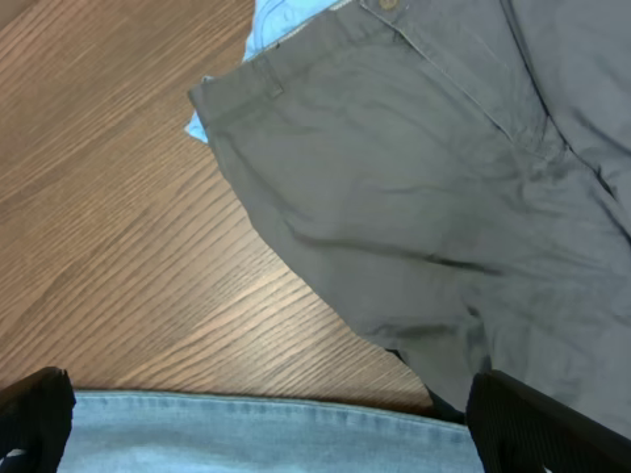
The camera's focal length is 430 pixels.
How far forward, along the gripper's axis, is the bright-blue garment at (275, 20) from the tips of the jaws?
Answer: It's 35.1 cm.
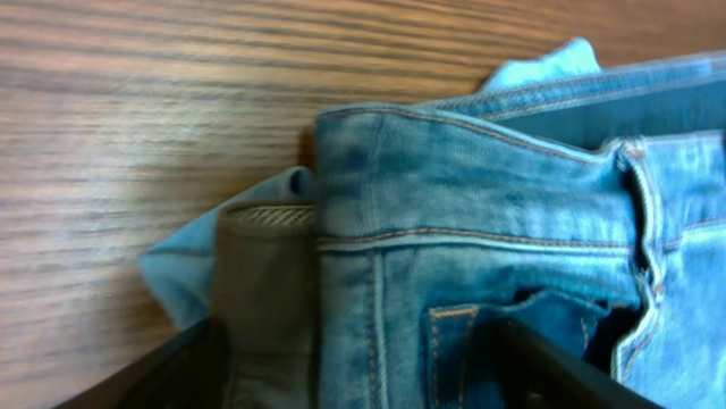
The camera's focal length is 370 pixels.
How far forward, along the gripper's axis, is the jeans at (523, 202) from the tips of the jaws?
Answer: It's 2.1 cm.
